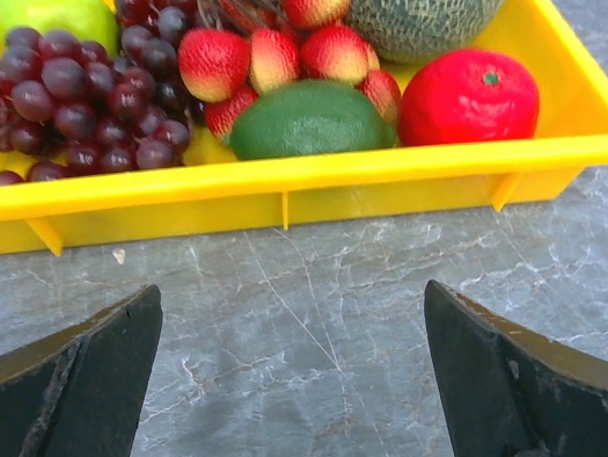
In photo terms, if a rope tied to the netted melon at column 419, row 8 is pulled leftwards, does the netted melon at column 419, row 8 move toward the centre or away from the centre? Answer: toward the centre
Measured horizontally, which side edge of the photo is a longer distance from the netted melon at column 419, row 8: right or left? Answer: left
